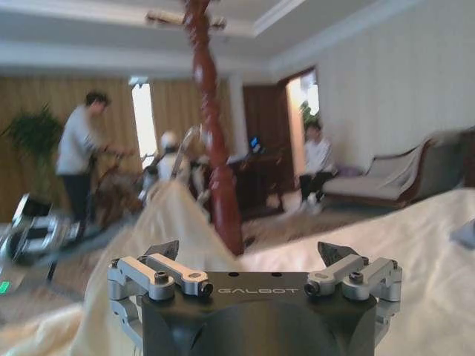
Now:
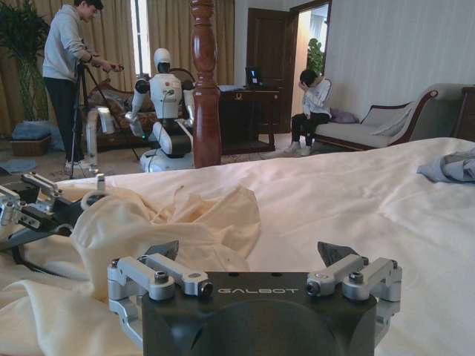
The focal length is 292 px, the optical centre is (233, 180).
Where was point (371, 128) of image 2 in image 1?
[378, 180]
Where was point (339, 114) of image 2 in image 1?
[343, 169]
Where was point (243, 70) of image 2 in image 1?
[243, 140]
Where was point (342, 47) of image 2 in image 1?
[334, 108]
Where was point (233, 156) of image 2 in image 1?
[246, 223]
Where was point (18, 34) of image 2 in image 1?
[36, 135]
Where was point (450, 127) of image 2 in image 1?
[455, 170]
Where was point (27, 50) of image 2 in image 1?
[44, 147]
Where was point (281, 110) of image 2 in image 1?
[284, 171]
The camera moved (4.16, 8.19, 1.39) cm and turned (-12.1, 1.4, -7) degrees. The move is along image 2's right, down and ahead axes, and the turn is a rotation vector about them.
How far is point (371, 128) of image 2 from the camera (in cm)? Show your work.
Same point in image 1: (378, 180)
Lens distortion: small
Corrected for the turn = (378, 180) rotated by (12.1, -1.4, 7) degrees = (374, 135)
Parallax in y = 135 - 128 = 7 px, too small to triangulate
Estimated depth ~ 337.0 cm
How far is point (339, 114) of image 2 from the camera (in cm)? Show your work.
Same point in image 1: (343, 169)
Lens distortion: small
Corrected for the turn = (343, 169) rotated by (12.1, -1.4, 7) degrees = (342, 120)
Parallax in y = 120 - 114 = 6 px, too small to triangulate
Estimated depth ~ 384.7 cm
